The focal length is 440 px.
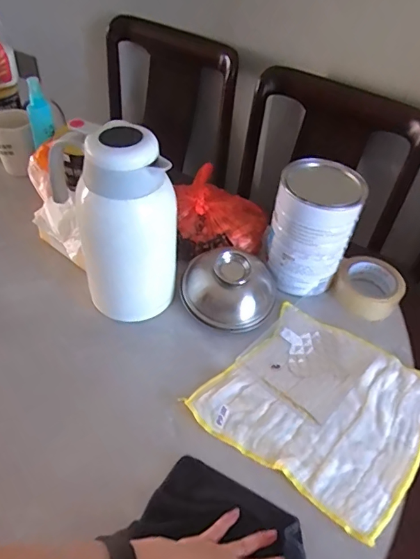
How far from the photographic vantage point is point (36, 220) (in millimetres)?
741

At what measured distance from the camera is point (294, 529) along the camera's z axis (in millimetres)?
483

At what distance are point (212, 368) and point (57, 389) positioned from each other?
21.3 centimetres

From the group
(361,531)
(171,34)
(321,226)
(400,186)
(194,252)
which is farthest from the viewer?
(171,34)

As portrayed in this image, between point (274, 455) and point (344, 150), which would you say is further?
point (344, 150)

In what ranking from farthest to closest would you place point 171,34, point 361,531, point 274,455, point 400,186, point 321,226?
point 171,34, point 400,186, point 321,226, point 274,455, point 361,531

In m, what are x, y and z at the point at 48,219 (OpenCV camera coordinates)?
(-0.262, -0.098, 0.718)

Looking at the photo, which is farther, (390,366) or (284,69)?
(284,69)

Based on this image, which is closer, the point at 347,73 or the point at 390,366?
the point at 390,366

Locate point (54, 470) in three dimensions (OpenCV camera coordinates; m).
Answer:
(-0.184, 0.225, 0.524)

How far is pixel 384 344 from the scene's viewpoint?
691 mm

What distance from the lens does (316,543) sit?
19.25 inches

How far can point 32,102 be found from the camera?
76.8 cm

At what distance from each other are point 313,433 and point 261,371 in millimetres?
106

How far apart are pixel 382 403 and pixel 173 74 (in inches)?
39.20

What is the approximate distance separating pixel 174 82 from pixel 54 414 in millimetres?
962

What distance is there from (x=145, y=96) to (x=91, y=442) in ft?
3.485

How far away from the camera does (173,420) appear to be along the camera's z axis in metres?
0.576

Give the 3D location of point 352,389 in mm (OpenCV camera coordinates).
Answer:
(197, 153, 615)

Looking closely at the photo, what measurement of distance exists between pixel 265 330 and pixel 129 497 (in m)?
0.295

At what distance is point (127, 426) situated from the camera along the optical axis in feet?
1.874

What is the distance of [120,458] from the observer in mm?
539

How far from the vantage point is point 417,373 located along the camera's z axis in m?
0.641
